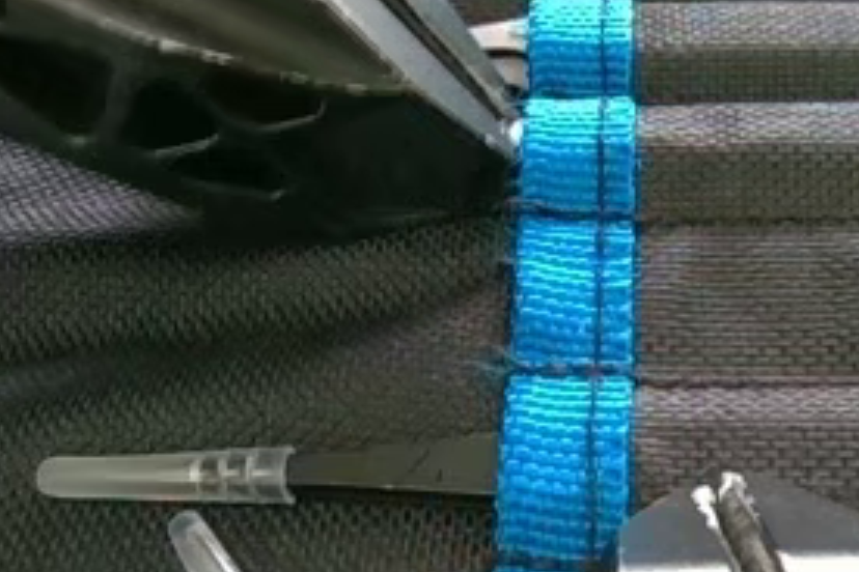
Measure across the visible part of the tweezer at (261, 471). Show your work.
Physical size ≈ 4.5 cm
Opposite edges: (38, 478), (495, 464)
Size in the image = √((495 - 38)² + (478 - 464)²) = 457 px
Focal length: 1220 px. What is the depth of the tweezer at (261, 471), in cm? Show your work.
Depth = focal length · physical size / size in the image = 1220 · 4.5 / 457 = 12.0 cm
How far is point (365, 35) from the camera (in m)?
0.107
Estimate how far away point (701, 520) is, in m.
0.080
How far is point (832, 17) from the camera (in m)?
0.141
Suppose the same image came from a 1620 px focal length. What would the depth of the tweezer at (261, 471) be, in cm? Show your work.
Depth = focal length · physical size / size in the image = 1620 · 4.5 / 457 = 16.0 cm
